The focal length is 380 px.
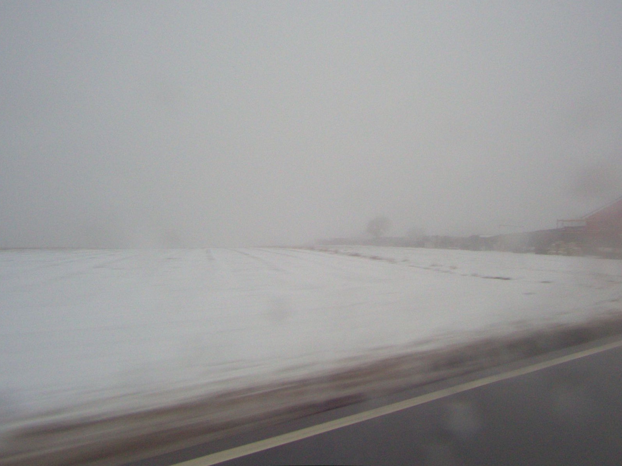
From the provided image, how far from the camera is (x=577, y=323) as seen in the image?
20.7 feet

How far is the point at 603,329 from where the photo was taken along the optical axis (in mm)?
5985

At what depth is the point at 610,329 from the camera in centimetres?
612

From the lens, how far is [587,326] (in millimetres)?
6220

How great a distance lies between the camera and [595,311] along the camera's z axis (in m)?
6.97

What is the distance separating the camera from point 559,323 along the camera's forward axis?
20.2 feet

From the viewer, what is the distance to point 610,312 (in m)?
6.97

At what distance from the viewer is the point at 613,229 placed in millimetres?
44448
